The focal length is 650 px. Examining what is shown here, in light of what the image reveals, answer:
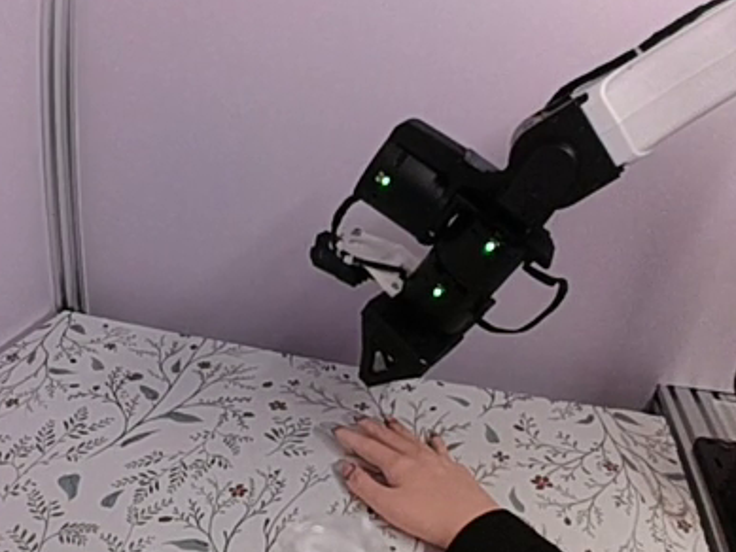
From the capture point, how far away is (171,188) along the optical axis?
718 millimetres

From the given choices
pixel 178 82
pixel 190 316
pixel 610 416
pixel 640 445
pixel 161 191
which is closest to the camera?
pixel 640 445

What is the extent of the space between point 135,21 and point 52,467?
0.48 m

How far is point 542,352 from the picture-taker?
0.71 m

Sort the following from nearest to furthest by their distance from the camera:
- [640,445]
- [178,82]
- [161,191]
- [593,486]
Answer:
[593,486]
[640,445]
[178,82]
[161,191]

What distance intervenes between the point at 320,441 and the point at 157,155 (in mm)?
384

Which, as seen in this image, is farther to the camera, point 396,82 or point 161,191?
point 161,191

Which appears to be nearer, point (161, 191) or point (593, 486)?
point (593, 486)

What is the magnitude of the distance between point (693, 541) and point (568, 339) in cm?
29.2

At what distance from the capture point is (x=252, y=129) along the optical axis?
678 millimetres

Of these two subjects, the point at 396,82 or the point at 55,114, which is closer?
the point at 396,82

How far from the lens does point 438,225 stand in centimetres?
43.3

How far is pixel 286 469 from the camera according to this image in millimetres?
501

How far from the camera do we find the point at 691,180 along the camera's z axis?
0.61 m

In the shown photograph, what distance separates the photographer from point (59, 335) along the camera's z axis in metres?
0.67

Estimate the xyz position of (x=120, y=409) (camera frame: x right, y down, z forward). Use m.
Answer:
(-0.227, 0.122, 0.553)

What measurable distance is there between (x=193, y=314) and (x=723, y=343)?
0.63 metres

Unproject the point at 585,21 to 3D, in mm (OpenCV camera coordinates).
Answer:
(217, -251, 582)

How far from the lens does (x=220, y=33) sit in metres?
0.65

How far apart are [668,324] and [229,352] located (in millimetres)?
487

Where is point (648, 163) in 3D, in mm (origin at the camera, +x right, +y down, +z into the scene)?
(289, -116, 617)

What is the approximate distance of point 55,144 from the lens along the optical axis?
70.2cm

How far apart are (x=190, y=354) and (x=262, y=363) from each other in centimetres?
8.0
